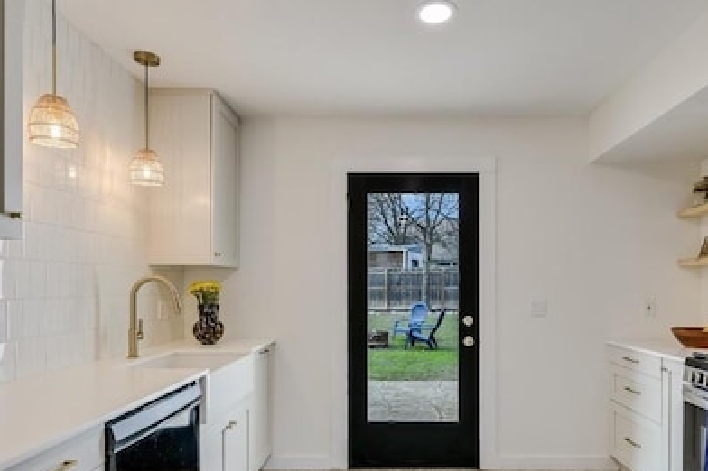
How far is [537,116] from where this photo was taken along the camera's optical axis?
3802 millimetres

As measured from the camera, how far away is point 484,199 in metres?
3.79

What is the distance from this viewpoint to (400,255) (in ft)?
12.5

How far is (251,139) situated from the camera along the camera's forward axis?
3.93 meters

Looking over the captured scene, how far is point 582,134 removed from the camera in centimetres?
382

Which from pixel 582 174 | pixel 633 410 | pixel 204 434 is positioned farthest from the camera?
pixel 582 174

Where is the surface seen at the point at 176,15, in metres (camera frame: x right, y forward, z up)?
(-0.77, 2.56, 0.95)

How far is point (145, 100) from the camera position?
3.42m

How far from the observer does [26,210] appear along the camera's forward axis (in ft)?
7.51

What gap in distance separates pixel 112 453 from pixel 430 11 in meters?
2.08

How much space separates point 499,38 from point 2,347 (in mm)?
2490

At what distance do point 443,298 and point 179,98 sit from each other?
2109 millimetres

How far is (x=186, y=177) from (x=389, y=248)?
4.53 feet

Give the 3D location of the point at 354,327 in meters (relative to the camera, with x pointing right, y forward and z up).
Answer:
(0.01, 3.78, -0.65)

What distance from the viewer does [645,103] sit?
2923 millimetres

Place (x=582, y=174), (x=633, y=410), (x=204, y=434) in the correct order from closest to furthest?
(x=204, y=434), (x=633, y=410), (x=582, y=174)

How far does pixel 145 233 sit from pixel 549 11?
2499mm

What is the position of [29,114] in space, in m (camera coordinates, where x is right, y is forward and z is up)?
(-1.21, 2.19, 0.44)

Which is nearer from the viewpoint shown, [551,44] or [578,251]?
[551,44]

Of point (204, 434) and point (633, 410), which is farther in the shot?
point (633, 410)

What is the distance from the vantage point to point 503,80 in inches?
125

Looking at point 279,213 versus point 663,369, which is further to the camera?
point 279,213

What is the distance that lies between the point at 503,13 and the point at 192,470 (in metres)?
2.35
